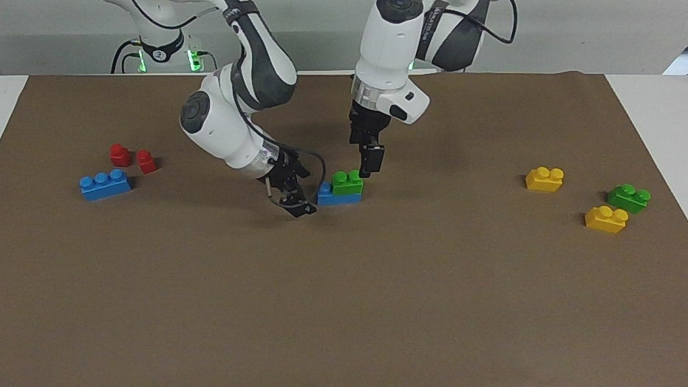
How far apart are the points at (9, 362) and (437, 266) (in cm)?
81.7
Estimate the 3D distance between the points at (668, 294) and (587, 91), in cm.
55.2
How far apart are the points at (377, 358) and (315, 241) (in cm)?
25.4
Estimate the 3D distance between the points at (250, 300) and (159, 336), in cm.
17.6
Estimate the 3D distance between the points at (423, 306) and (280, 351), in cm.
28.7
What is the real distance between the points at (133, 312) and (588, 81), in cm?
127.2
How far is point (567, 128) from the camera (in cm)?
114.8
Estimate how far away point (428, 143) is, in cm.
110.9
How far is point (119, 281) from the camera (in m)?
0.898
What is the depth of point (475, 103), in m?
1.181
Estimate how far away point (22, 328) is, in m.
0.840
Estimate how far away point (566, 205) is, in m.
1.016
